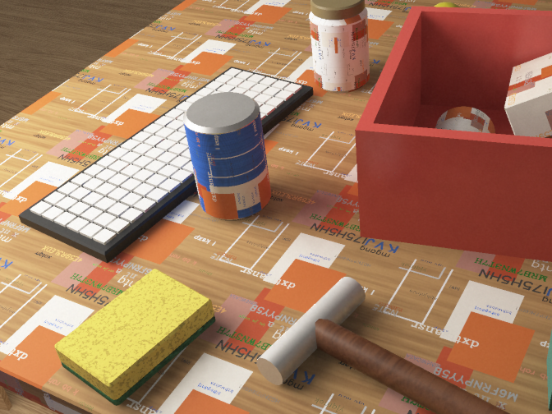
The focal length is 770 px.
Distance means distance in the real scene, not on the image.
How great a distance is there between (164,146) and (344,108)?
0.222m

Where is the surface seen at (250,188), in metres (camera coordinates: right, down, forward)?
(-0.024, -0.018, 0.750)

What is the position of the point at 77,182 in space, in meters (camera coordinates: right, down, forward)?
(-0.213, -0.026, 0.825)

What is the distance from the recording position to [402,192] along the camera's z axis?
2.241ft

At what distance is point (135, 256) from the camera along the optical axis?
743 mm

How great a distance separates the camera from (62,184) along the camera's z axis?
0.831 meters

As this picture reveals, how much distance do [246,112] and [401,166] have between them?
6.18 inches

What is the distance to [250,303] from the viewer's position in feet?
2.215

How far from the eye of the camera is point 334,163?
0.832 meters

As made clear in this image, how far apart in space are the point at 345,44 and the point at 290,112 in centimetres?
10.3

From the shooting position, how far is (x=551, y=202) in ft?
2.096

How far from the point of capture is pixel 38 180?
86.8 centimetres

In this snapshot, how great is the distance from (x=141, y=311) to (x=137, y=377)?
0.061 m

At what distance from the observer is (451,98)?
34.95 inches

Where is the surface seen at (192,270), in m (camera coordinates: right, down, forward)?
(-0.078, 0.060, 0.718)

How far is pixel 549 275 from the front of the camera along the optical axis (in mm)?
663

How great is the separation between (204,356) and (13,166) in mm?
402
